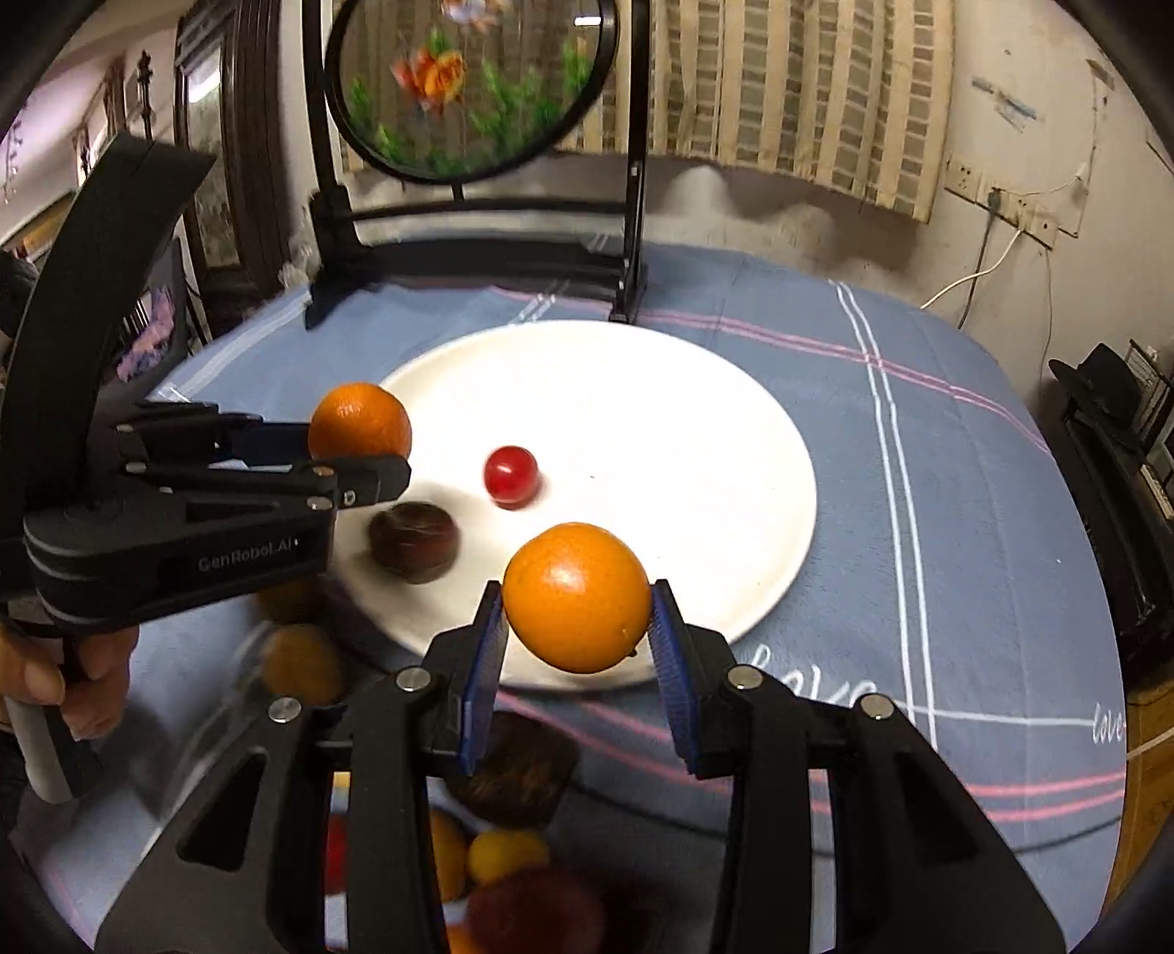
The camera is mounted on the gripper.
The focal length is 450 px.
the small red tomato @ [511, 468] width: 2.7 cm.
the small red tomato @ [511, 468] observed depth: 21.9 cm.
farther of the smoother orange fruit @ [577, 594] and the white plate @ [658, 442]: The white plate.
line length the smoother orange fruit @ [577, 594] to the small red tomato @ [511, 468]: 12.8 cm.
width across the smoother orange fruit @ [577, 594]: 3.5 cm.
